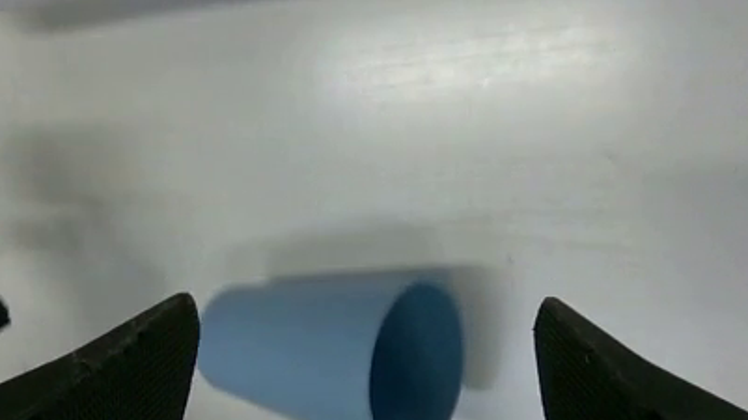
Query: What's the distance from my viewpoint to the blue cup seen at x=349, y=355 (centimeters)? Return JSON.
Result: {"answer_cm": 33.0}
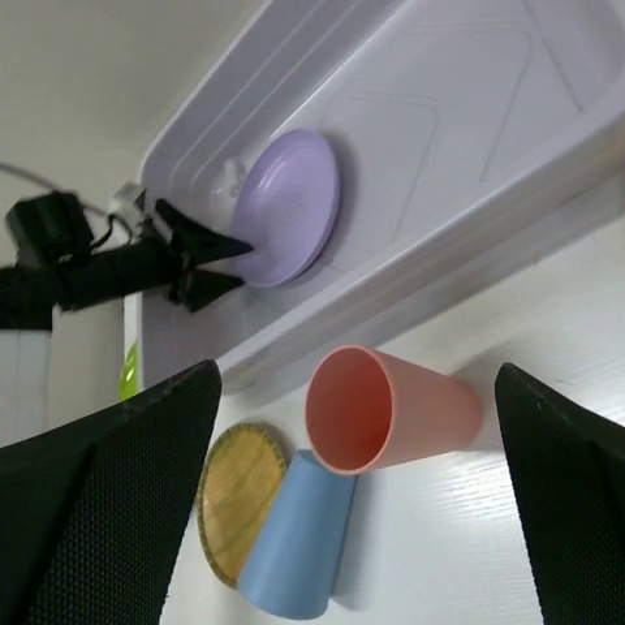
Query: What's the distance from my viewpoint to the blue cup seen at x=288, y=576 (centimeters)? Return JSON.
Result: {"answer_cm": 43.6}
